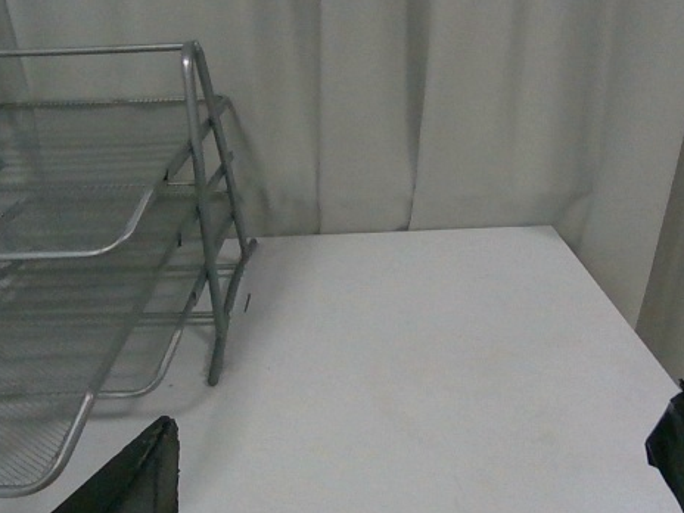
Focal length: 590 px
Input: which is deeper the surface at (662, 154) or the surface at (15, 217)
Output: surface at (662, 154)
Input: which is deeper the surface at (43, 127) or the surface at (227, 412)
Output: surface at (43, 127)
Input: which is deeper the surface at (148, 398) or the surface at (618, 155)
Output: surface at (618, 155)
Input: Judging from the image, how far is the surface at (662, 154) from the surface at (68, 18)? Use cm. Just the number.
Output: 67.7
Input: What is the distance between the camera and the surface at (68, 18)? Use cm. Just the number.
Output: 63.7
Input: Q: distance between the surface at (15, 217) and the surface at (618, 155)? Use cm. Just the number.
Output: 65.3
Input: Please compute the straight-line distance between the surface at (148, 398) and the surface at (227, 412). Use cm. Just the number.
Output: 7.3
